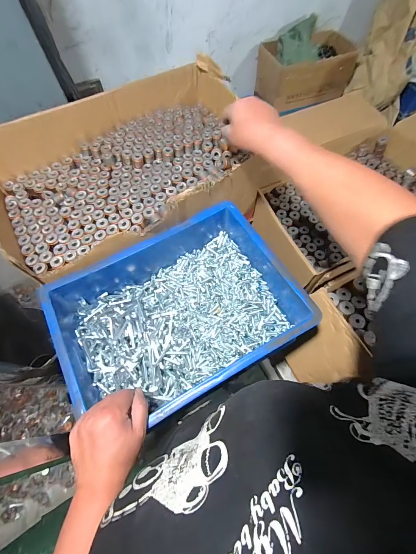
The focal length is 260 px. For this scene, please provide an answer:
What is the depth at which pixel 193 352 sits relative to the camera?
50.3cm

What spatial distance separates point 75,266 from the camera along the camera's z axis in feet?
1.519

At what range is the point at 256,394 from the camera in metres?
0.269

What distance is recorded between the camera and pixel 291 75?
1.047 metres

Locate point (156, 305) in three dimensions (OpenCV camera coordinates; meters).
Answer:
(-0.110, 0.062, 0.555)

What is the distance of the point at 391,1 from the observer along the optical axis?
3.410 feet

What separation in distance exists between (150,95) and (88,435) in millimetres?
644

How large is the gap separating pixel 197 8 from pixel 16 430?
1798 millimetres

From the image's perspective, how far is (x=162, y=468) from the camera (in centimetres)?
24.7

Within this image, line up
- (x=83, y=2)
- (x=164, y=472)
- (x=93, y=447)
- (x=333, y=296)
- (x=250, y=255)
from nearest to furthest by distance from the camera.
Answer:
(x=164, y=472) < (x=93, y=447) < (x=250, y=255) < (x=333, y=296) < (x=83, y=2)

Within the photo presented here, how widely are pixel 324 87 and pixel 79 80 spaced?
96.6 cm

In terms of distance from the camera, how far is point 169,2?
84.9 cm

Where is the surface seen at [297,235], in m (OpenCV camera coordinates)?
(0.239, -0.110, 0.696)

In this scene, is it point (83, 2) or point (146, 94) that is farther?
point (83, 2)

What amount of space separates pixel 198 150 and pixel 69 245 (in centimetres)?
33.4

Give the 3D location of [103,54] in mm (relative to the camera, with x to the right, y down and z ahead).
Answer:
(-348, -742, 871)

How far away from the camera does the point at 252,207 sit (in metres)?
0.657

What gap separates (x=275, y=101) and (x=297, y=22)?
281mm

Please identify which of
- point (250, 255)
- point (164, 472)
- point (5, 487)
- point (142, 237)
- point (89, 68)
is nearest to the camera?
point (164, 472)

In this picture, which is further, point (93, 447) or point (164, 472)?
point (93, 447)

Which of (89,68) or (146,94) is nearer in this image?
(146,94)

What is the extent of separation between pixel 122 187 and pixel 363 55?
4.447 ft

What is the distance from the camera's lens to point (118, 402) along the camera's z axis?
34.6cm
